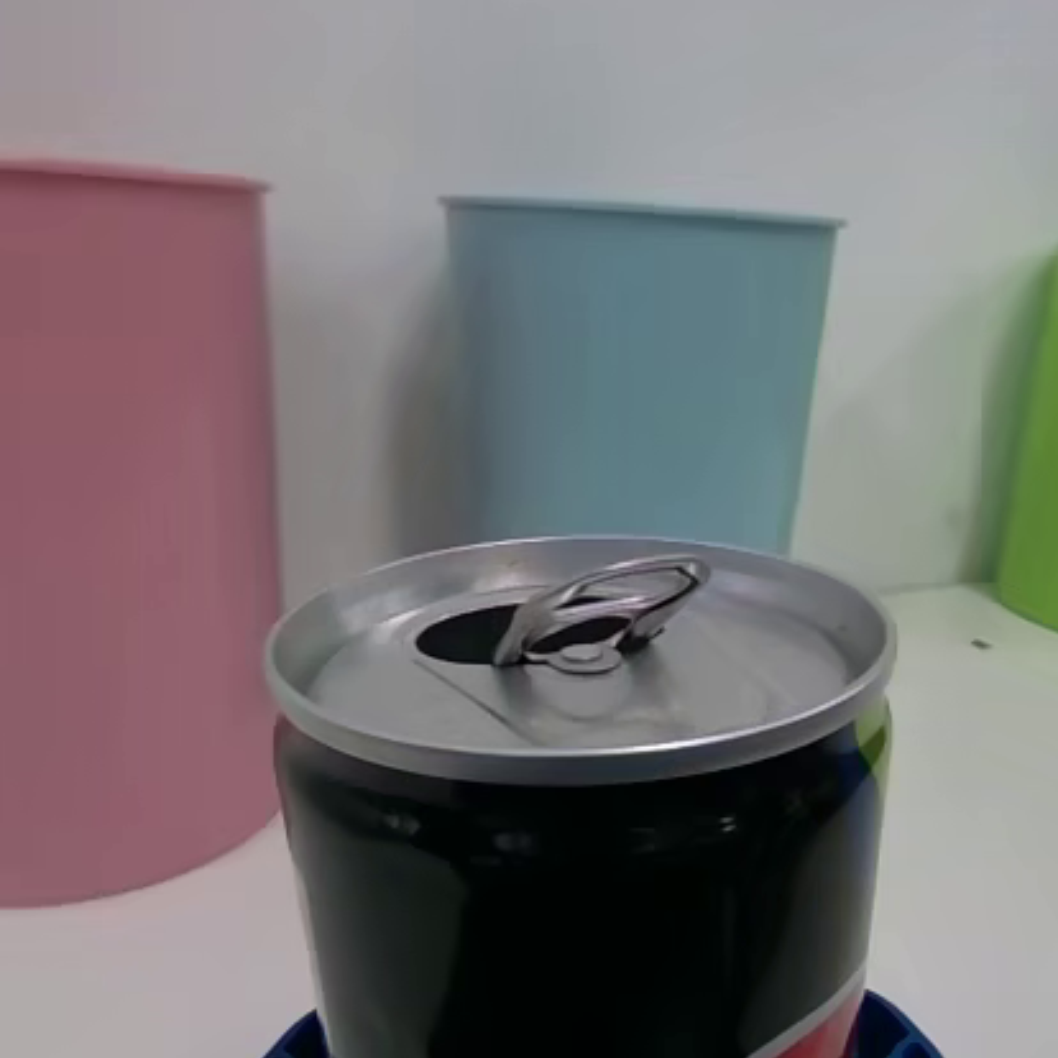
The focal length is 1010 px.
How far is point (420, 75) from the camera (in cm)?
43.0
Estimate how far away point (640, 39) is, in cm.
46.6
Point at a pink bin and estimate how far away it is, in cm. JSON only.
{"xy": [139, 520], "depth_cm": 29.8}
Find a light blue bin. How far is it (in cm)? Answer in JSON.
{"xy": [586, 366], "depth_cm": 36.1}
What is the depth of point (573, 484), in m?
0.381
